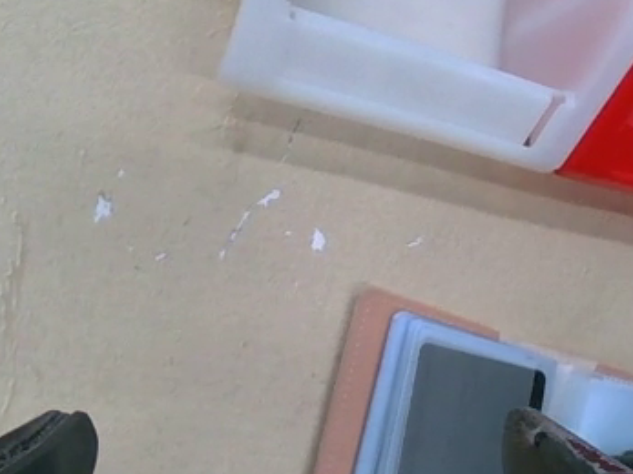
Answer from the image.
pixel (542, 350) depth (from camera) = 29 cm
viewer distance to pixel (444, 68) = 24 cm
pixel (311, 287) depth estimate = 26 cm
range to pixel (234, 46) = 23 cm
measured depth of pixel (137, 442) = 24 cm
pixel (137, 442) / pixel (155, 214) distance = 7 cm
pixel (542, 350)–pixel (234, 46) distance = 16 cm
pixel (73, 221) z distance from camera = 24 cm
